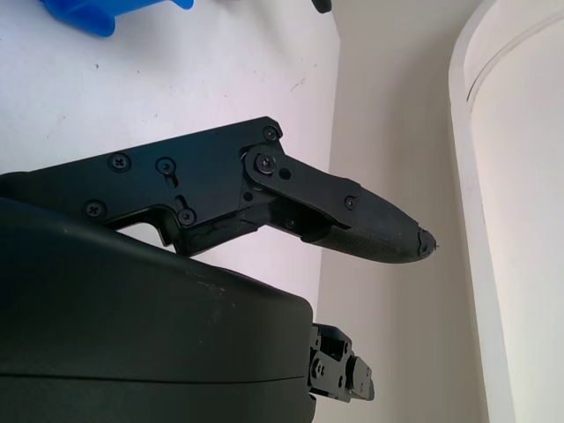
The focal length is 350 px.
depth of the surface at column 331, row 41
Roughly 78.1 centimeters.
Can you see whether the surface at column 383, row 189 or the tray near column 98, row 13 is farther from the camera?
The surface at column 383, row 189.
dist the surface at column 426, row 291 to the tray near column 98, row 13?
Roughly 61.5 centimeters.
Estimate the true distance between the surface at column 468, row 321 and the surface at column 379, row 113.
Roughly 49.6 centimeters.
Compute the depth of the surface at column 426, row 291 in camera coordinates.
Roughly 62.8 centimeters.
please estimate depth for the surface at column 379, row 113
Roughly 83.0 centimeters.
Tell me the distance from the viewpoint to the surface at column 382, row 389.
Roughly 57.3 centimeters.
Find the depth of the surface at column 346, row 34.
Roughly 94.5 centimeters.
